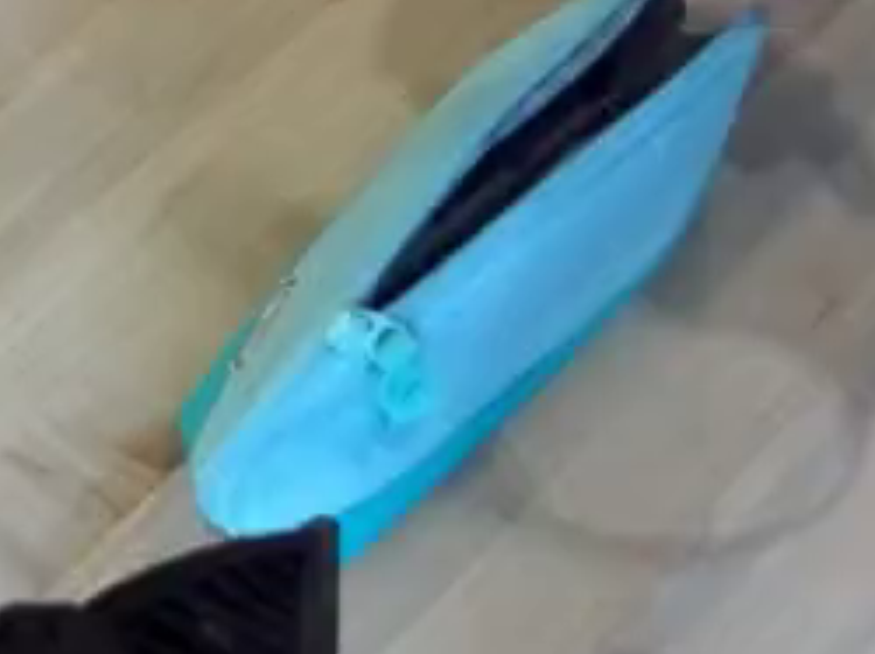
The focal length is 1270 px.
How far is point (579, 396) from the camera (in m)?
0.444
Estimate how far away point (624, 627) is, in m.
0.423
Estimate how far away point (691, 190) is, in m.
0.419
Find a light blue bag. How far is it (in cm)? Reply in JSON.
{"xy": [526, 211], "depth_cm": 37.0}
